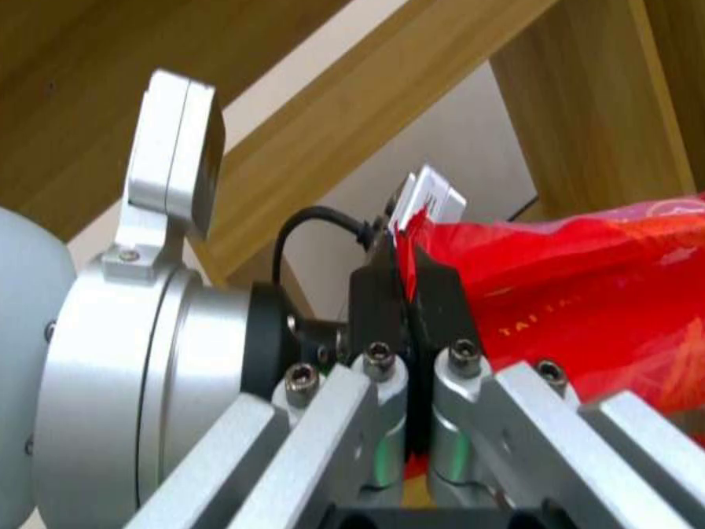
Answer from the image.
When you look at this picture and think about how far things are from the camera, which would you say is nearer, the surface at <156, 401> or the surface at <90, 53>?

the surface at <156, 401>

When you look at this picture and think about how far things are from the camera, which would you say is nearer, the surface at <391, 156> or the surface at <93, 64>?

the surface at <93, 64>

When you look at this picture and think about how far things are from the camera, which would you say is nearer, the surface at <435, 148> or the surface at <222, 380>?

the surface at <222, 380>

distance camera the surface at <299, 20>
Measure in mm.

approx. 616 millimeters

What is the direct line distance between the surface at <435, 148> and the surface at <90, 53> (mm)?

approx. 706 millimeters

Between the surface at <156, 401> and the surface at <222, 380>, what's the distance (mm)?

approx. 18 millimeters

